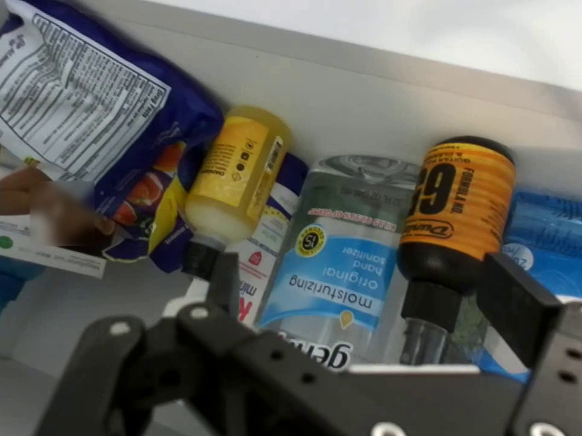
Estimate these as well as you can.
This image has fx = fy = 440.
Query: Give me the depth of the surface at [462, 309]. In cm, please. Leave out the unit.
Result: 26.4
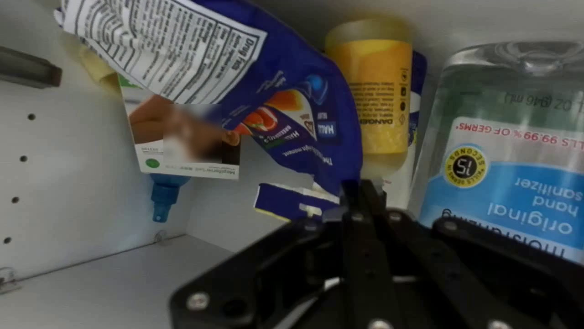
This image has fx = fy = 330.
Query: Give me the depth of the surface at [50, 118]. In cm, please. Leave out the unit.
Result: 25.8
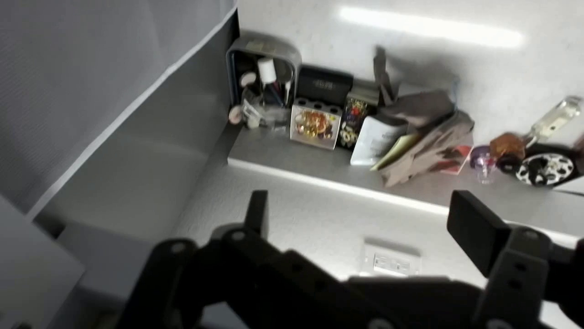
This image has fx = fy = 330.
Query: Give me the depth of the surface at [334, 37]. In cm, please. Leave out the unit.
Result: 62.5
